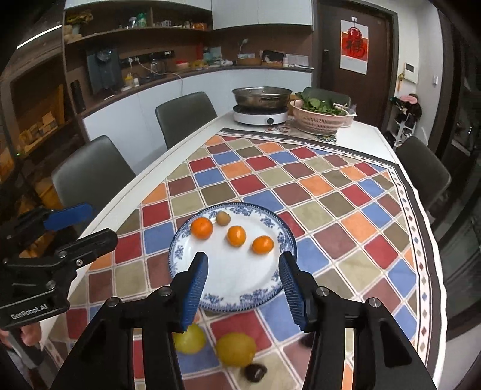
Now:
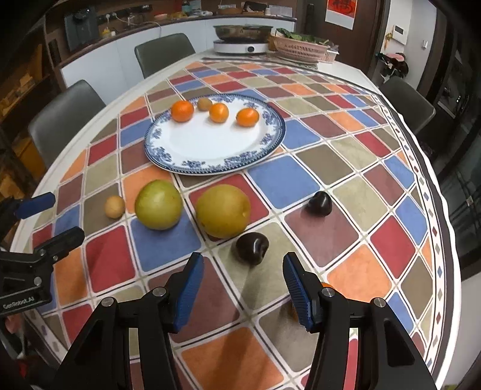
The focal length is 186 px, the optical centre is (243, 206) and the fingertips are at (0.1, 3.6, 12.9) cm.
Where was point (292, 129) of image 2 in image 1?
[303, 251]
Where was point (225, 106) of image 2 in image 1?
[242, 229]
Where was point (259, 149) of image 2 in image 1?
[270, 287]
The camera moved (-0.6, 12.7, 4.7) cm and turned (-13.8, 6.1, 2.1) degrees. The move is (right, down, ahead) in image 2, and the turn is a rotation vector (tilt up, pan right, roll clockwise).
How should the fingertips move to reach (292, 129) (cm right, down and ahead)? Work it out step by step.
In image 1: (303, 251)
Lens distortion: too large to triangulate
Estimated depth ≈ 27.5 cm
Right of the camera ≈ 7.9 cm
Down from the camera ≈ -12.6 cm
Offset = (right, down, depth) − fingertips = (7.9, -12.6, 27.5) − (0.1, 3.6, 12.9) = (7.8, -16.2, 14.6) cm
Between the fingers? no
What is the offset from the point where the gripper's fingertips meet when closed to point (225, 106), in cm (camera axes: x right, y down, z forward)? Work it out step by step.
In image 1: (242, 229)
Lens distortion: too large to triangulate
Estimated depth ≈ 26.3 cm
Right of the camera ≈ -2.8 cm
Down from the camera ≈ -16.0 cm
Offset = (right, down, depth) − fingertips = (-2.8, -16.0, 26.3) − (0.1, 3.6, 12.9) = (-2.9, -19.6, 13.4) cm
Between the fingers? no
